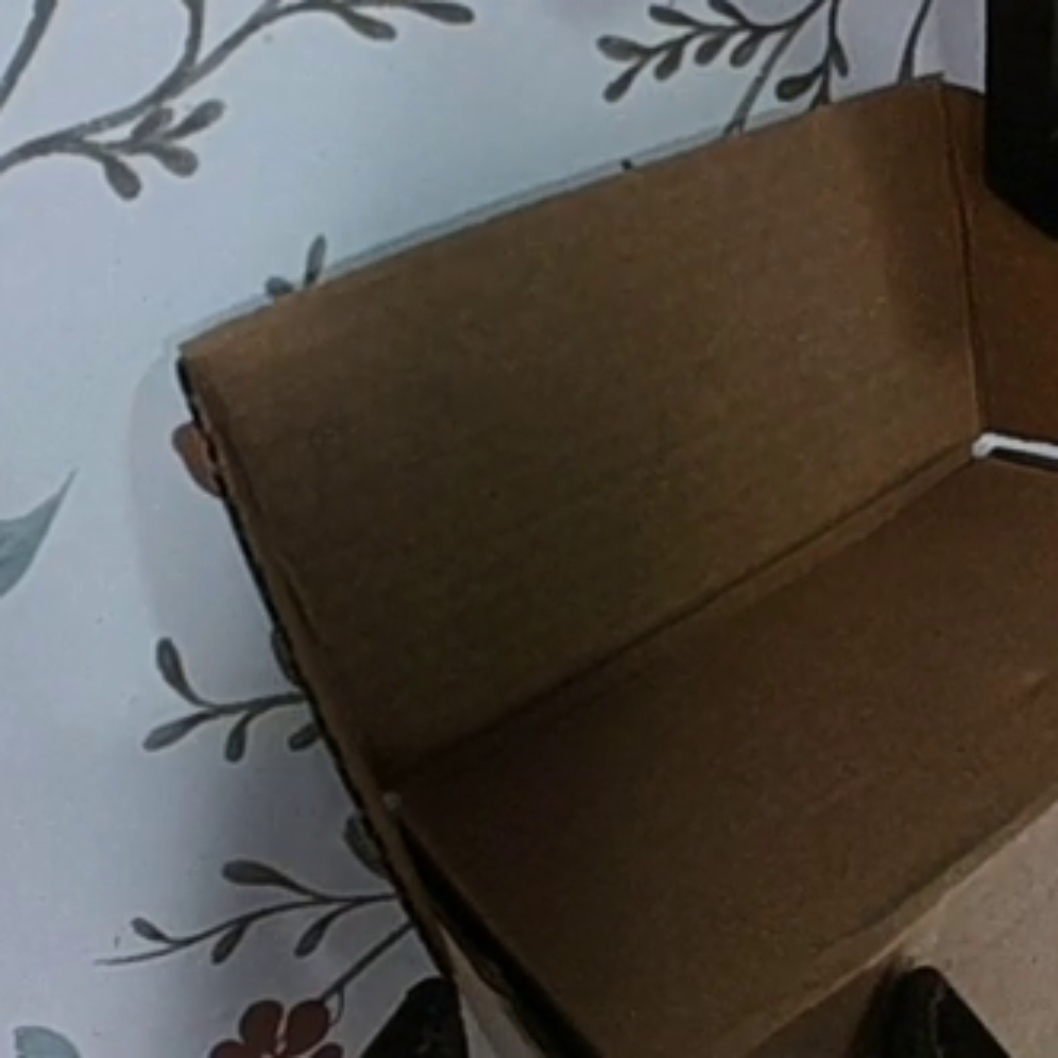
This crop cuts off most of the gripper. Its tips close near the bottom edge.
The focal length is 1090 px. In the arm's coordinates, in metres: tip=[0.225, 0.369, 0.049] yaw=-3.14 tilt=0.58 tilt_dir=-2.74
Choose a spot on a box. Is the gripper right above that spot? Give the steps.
Box: pixel (737, 696)
Spot straight below the gripper: (674, 1026)
Error right in the picture ≈ 0.025 m
Error up in the picture ≈ 0.019 m
Picture right, in the arm's axes = (cos(yaw), sin(yaw)) = (cos(-3.14), sin(-3.14)) = (-1.000, -0.002)
Picture up, in the arm's axes = (-sin(yaw), cos(yaw)) = (0.002, -1.000)
Move = error right × picture right + error up × picture up = 0.025 × (-1.000, -0.002) + 0.019 × (0.002, -1.000) = (-0.025, -0.019) m
New position = tip + move = (0.225, 0.369) + (-0.025, -0.019) = (0.200, 0.350) m
Distance to move = √((-0.025)² + (-0.019)²) = 0.031 m
Lined up (within 0.02 m)? 0.031 ≥ 0.02, so no
